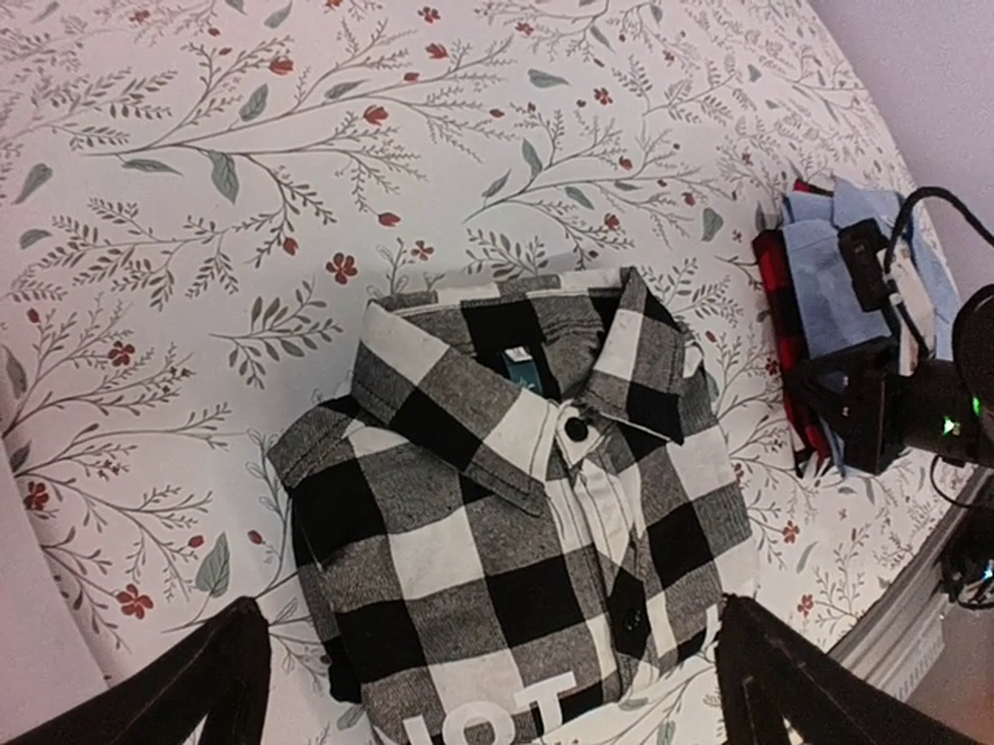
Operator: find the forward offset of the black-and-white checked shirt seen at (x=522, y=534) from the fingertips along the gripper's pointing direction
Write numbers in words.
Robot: Eleven centimetres.
